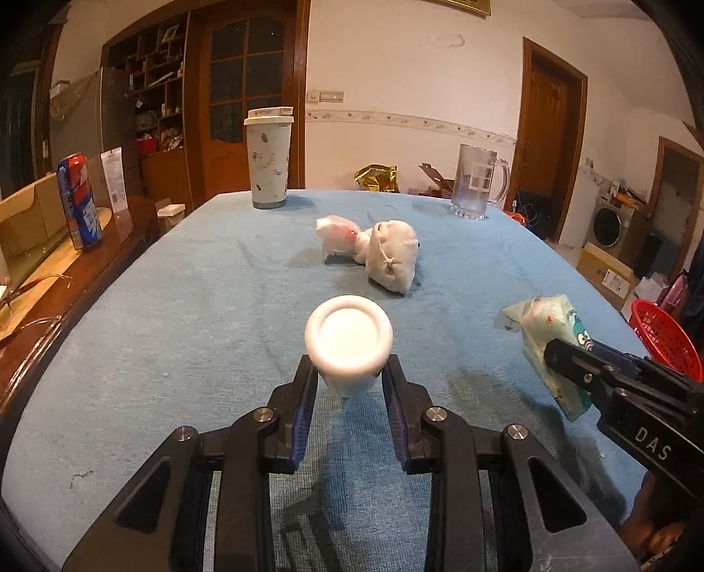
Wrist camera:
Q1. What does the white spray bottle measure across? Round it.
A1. approximately 1 inch

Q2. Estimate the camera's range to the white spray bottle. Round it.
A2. approximately 3 inches

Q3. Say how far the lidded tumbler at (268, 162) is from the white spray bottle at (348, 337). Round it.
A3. approximately 17 inches

